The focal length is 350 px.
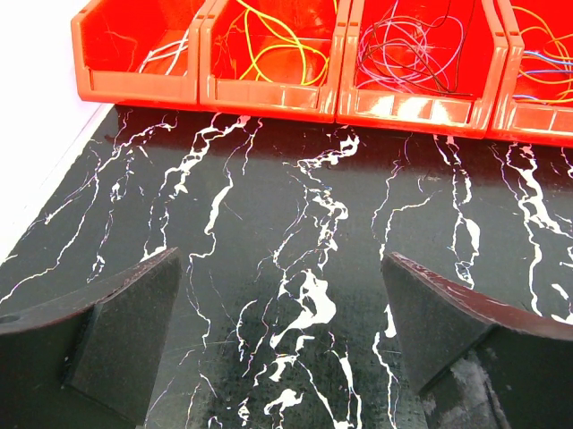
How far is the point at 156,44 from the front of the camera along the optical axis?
40.1cm

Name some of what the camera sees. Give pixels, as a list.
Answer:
- yellow cable (279, 46)
- white cable (164, 54)

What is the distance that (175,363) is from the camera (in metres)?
0.22

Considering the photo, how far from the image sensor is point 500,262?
0.24m

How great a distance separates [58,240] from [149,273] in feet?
0.67

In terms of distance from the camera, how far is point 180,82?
30.3 cm

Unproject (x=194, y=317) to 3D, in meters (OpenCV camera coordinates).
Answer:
(-0.062, 0.067, 0.232)

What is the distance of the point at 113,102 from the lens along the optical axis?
1.066 feet

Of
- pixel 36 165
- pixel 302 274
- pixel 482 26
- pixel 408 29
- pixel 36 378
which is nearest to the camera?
pixel 36 378

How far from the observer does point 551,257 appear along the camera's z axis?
9.64 inches

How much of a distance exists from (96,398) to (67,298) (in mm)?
26

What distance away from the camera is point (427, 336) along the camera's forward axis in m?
0.10

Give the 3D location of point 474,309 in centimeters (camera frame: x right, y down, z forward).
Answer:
(4.7, 2.3, 8.7)

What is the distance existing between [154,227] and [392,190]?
19.3 cm

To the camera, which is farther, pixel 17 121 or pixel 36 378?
pixel 17 121

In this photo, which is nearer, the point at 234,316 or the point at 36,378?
the point at 36,378

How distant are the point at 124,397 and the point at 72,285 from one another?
0.18m

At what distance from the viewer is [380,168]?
0.30 meters
